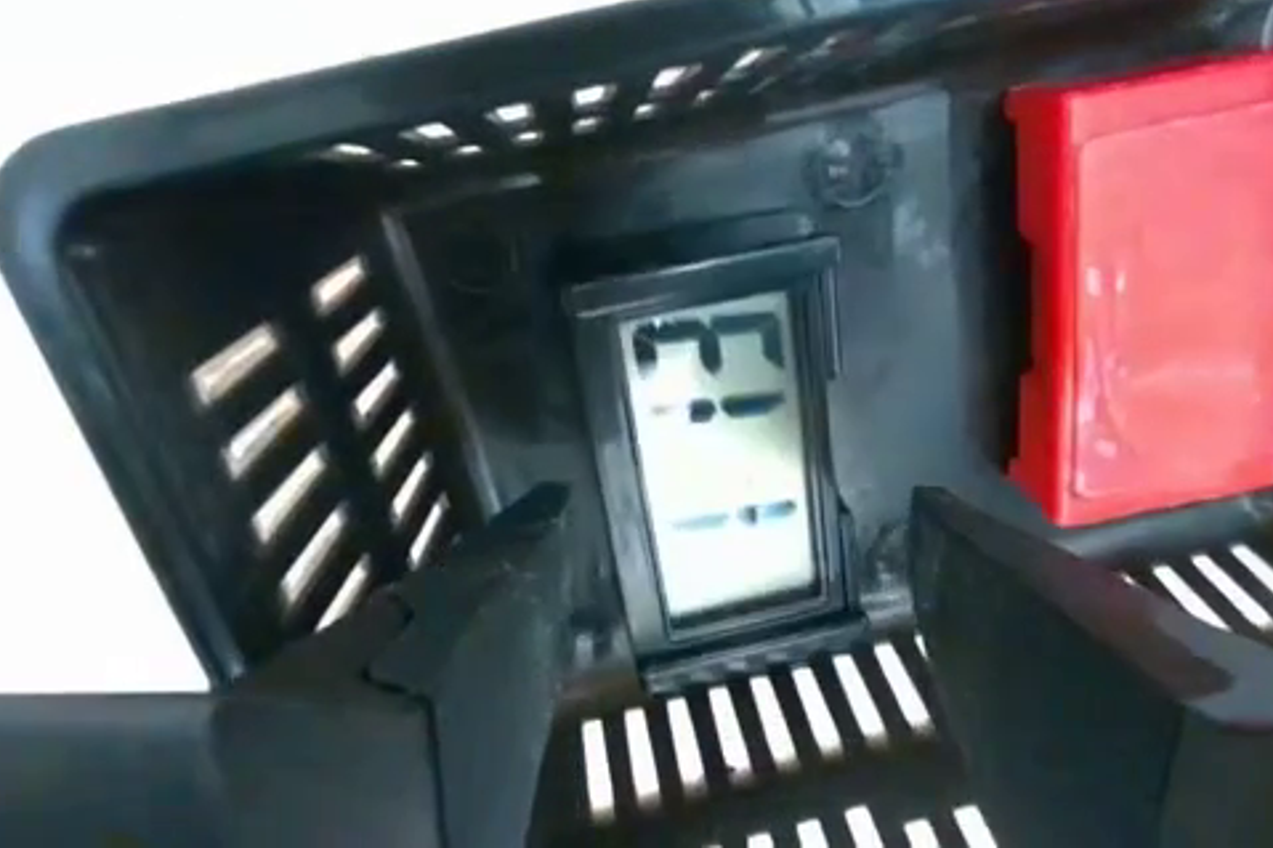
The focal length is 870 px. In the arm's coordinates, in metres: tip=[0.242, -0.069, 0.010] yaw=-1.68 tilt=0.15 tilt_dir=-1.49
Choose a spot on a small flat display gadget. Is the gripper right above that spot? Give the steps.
Small flat display gadget: at (724, 466)
Spot straight below the gripper: (723, 481)
Offset right in the image ≈ 0.000 m
Offset up in the image ≈ 0.002 m
Image right, in the arm's axes = (cos(yaw), sin(yaw)) = (cos(-1.68), sin(-1.68)) = (-0.109, -0.994)
Image up, in the arm's axes = (-sin(yaw), cos(yaw)) = (0.994, -0.109)
Move = offset right · image right + offset up · image up = 0.000 · (-0.109, -0.994) + 0.002 · (0.994, -0.109) = (0.002, 0.000) m
New position = tip + move = (0.242, -0.069) + (0.002, 0.000) = (0.244, -0.069) m
Length of the move = √(0.002² + 0.000²) = 0.002 m
Lined up (within 0.02 m)? 0.002 < 0.02, so yes
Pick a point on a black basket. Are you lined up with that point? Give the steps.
Black basket: at (208, 370)
Spot straight below the gripper: (723, 481)
Offset right in the image ≈ -0.053 m
Offset up in the image ≈ 0.029 m
Image right, in the arm's axes = (cos(yaw), sin(yaw)) = (cos(-1.68), sin(-1.68)) = (-0.109, -0.994)
Image up, in the arm's axes = (-sin(yaw), cos(yaw)) = (0.994, -0.109)
Move = offset right · image right + offset up · image up = -0.053 · (-0.109, -0.994) + 0.029 · (0.994, -0.109) = (0.035, 0.050) m
New position = tip + move = (0.242, -0.069) + (0.035, 0.050) = (0.277, -0.019) m
Length of the move = √(0.035² + 0.050²) = 0.061 m
Lined up (within 0.02 m)? 0.061 ≥ 0.02, so no
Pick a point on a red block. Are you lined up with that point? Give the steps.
Red block: at (1152, 291)
Spot straight below the gripper: (723, 481)
Offset right in the image ≈ 0.055 m
Offset up in the image ≈ 0.027 m
Image right, in the arm's axes = (cos(yaw), sin(yaw)) = (cos(-1.68), sin(-1.68)) = (-0.109, -0.994)
Image up, in the arm's axes = (-sin(yaw), cos(yaw)) = (0.994, -0.109)
Move = offset right · image right + offset up · image up = 0.055 · (-0.109, -0.994) + 0.027 · (0.994, -0.109) = (0.021, -0.058) m
New position = tip + move = (0.242, -0.069) + (0.021, -0.058) = (0.263, -0.127) m
Length of the move = √(0.021² + (-0.058)²) = 0.062 m
Lined up (within 0.02 m)? 0.062 ≥ 0.02, so no
